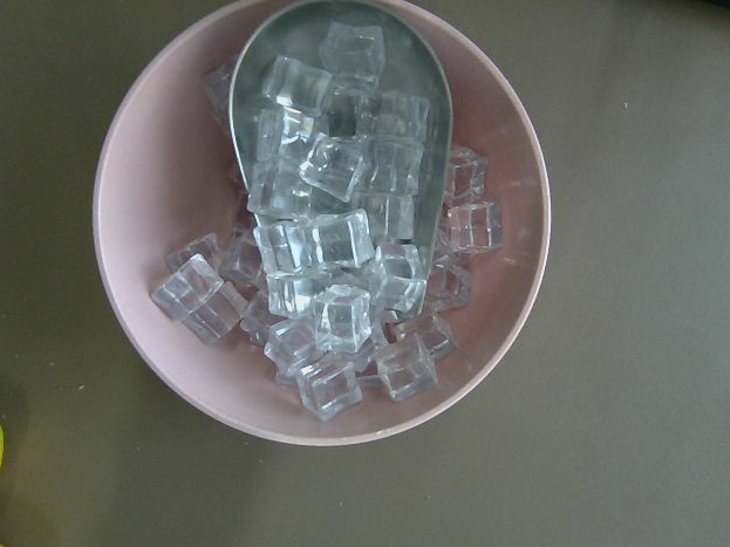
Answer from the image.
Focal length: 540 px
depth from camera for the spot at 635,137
12.8 inches
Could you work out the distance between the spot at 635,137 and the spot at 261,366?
10.1 inches
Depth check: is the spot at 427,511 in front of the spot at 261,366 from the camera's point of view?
Nope
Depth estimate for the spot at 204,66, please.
10.1 inches
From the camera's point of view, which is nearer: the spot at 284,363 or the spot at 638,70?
The spot at 284,363
